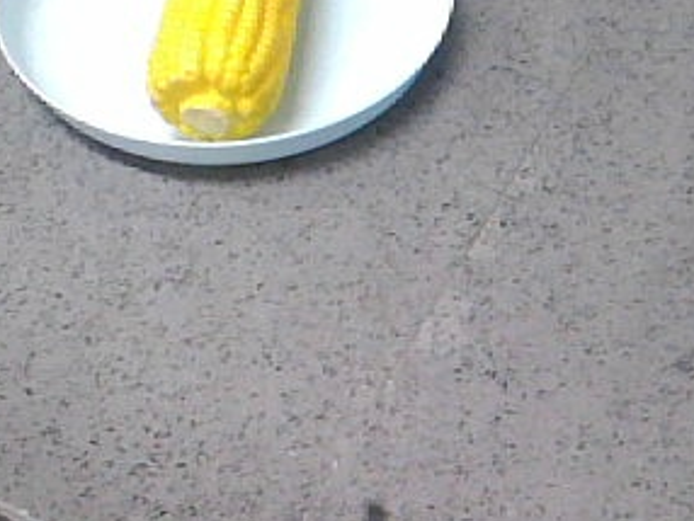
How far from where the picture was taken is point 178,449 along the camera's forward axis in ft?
1.232

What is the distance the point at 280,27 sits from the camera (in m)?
0.453

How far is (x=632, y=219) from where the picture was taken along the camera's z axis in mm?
437

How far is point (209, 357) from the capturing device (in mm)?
399

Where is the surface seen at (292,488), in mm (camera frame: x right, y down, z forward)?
(-17, 71, 366)

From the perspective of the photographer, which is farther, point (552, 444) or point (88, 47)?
point (88, 47)

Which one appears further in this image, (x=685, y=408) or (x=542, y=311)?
(x=542, y=311)

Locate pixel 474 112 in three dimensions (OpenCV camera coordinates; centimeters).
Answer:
(5.0, -5.8, 47.2)

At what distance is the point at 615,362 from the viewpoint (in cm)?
39.6

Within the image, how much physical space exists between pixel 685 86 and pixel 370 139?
0.129 meters

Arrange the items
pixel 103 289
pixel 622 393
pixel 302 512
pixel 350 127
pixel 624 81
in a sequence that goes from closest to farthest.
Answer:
pixel 302 512, pixel 622 393, pixel 103 289, pixel 350 127, pixel 624 81

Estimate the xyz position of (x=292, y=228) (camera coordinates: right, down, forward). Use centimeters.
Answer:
(-2.0, -1.1, 43.4)

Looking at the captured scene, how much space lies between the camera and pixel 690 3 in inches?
20.23

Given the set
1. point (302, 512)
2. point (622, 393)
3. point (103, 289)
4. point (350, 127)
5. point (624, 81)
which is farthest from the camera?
point (624, 81)

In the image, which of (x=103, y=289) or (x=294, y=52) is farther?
(x=294, y=52)

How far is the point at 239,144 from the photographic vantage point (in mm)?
433

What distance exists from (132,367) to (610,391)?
158 millimetres

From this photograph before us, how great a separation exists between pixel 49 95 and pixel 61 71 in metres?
0.020

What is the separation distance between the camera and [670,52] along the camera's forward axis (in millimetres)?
495

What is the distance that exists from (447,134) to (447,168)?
0.018 m

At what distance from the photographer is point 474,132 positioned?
466 millimetres

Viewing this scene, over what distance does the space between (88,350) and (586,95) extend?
22.0 cm

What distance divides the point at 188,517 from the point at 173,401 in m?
0.043
